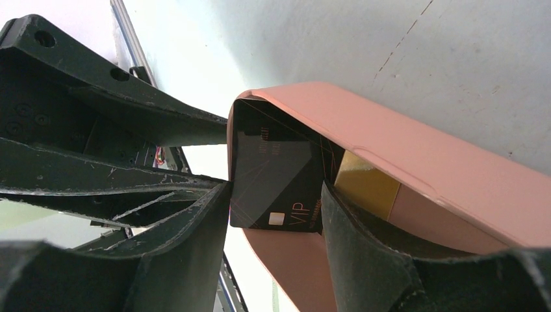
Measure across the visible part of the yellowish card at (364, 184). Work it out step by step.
Physical size ~ 2.7 cm
Opposite edges: (340, 169), (393, 202)
Apparent size = sqrt((393 - 340)**2 + (202 - 169)**2) = 62 px
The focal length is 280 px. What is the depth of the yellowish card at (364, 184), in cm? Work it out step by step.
Depth = focal length * physical size / apparent size = 280 * 2.7 / 62 = 12.2 cm
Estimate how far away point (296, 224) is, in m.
0.16
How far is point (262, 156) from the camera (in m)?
0.14
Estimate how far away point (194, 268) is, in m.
0.09
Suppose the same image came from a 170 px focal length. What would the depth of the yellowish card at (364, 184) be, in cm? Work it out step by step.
Depth = focal length * physical size / apparent size = 170 * 2.7 / 62 = 7.4 cm
